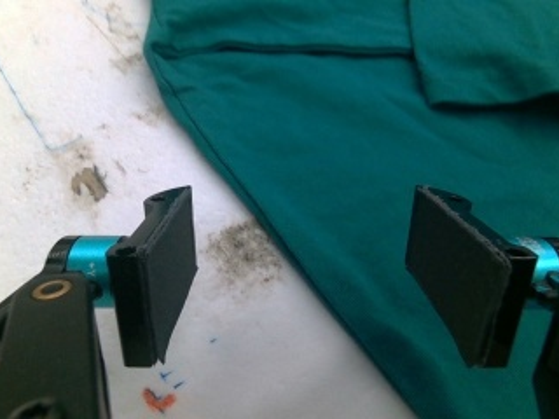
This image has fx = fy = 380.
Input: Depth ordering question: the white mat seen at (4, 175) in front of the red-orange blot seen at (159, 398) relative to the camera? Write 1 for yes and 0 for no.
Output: 0
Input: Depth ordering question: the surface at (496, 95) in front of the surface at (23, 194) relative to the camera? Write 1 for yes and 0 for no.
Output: 0
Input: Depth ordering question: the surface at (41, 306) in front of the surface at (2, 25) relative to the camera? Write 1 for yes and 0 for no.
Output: 1
